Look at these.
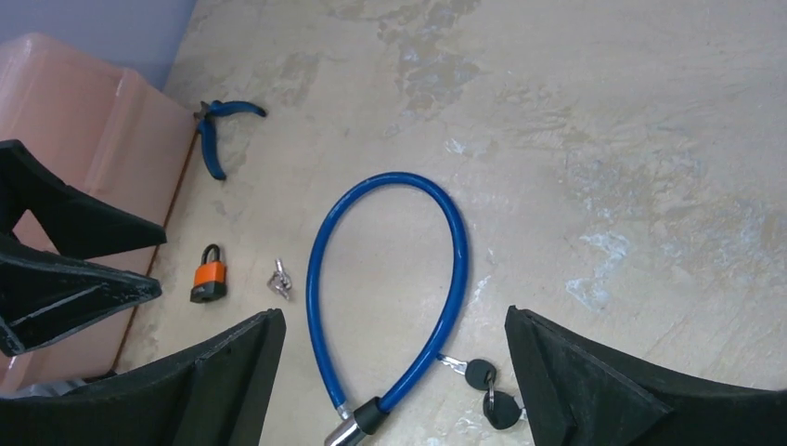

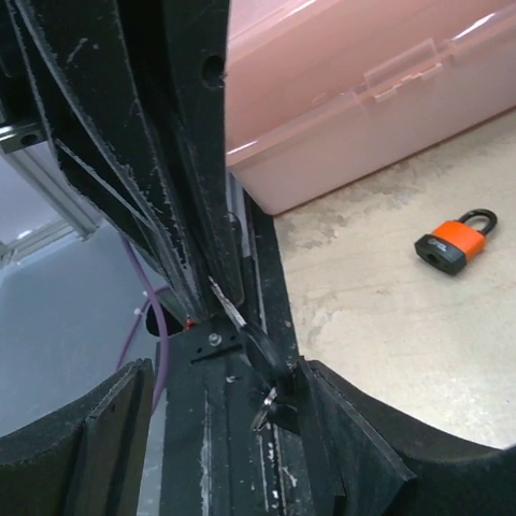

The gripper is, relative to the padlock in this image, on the left.
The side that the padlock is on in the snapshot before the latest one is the left.
